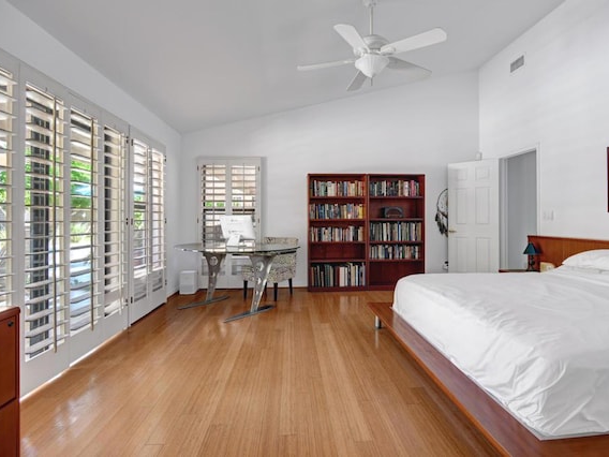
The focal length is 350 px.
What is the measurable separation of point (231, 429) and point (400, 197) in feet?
14.2

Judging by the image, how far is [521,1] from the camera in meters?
3.72

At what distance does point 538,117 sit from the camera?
4233mm

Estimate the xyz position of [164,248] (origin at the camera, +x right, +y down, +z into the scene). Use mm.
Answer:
(-1802, 256, 4514)

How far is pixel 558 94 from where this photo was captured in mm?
3926

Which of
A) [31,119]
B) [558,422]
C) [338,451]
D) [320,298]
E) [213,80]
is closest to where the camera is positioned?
[558,422]

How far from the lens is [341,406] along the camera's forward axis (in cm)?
205

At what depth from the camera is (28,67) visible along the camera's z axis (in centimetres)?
216

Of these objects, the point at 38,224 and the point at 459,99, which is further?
the point at 459,99

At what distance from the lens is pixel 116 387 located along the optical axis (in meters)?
2.31

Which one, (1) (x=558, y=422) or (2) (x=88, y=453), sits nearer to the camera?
(1) (x=558, y=422)

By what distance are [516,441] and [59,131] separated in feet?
10.3

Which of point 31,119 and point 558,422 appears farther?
point 31,119

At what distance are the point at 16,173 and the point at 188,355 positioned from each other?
1.73m

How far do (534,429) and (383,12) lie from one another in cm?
342

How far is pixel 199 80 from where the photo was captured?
11.9 ft

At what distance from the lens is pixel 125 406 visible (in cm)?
208

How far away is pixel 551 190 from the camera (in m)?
4.04

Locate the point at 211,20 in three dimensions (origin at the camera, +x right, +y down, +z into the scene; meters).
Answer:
(-0.70, -1.58, 2.66)

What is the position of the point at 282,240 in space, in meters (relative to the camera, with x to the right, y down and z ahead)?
(-0.32, 0.18, 5.15)

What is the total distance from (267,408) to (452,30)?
4.39 meters

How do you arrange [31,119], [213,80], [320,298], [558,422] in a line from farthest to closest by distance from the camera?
[320,298], [213,80], [31,119], [558,422]

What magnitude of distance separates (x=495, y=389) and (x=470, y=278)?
147cm
